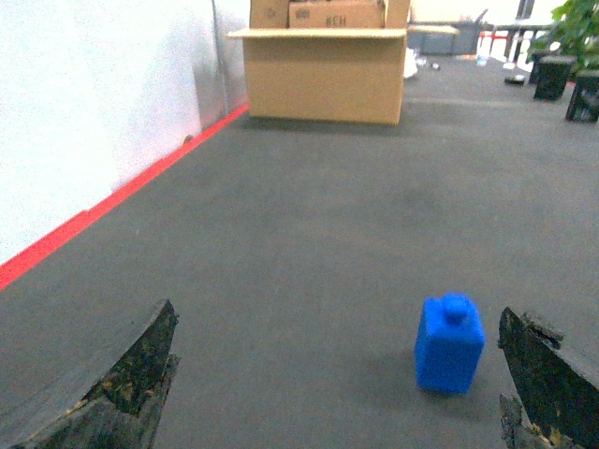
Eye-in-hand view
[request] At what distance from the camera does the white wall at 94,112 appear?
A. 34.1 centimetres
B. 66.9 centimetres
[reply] B
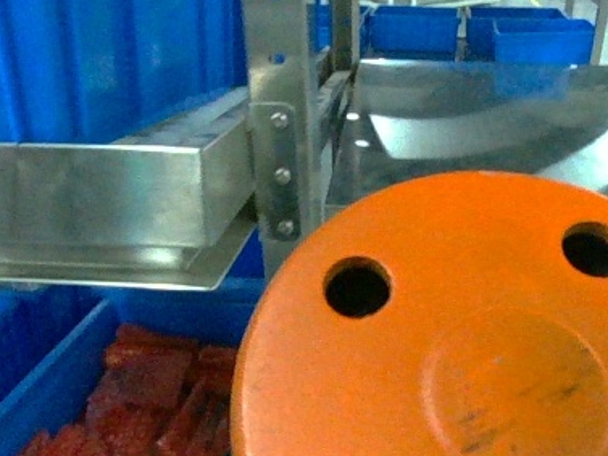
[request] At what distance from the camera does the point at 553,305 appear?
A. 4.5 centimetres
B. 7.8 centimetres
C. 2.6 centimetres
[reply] B
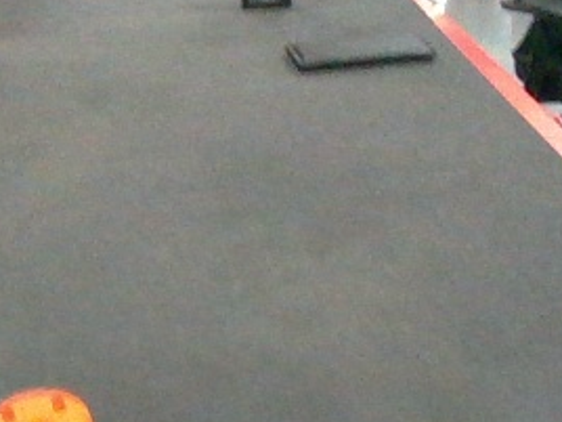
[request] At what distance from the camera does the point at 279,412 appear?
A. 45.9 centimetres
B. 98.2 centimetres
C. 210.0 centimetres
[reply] A
